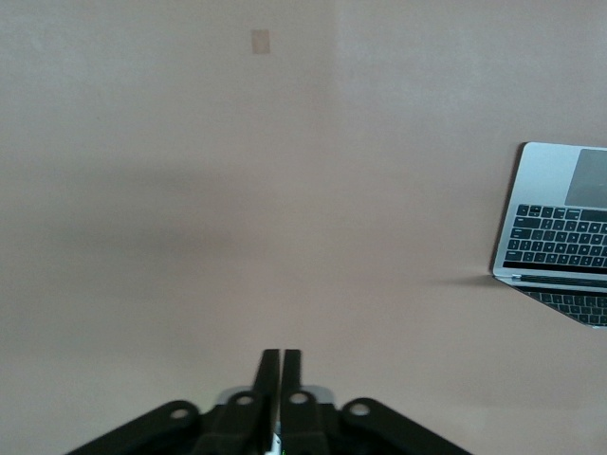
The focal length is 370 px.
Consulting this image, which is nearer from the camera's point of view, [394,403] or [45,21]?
[45,21]

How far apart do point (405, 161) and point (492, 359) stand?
38.8cm

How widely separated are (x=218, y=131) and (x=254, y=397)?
463 mm

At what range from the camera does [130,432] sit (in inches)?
3.95

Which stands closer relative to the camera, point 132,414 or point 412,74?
point 412,74

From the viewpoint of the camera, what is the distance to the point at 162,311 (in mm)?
613

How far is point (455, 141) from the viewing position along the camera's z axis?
52.5 cm

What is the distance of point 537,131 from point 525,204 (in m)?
0.11

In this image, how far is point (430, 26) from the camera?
47.9 centimetres

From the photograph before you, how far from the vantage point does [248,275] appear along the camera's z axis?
59.2 centimetres

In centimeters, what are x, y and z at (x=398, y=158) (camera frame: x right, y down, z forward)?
(13.4, -10.6, 53.3)

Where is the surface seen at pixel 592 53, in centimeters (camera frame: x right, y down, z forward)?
(38.2, -23.8, 48.8)

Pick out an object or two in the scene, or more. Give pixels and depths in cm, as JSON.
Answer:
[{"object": "laptop", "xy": [560, 228], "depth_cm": 55.8}]

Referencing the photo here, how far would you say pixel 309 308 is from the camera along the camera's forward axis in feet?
2.00

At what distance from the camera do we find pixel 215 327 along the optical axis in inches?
24.49

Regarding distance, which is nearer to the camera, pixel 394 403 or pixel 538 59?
pixel 538 59

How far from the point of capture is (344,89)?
1.656 ft

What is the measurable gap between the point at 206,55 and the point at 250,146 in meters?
0.13
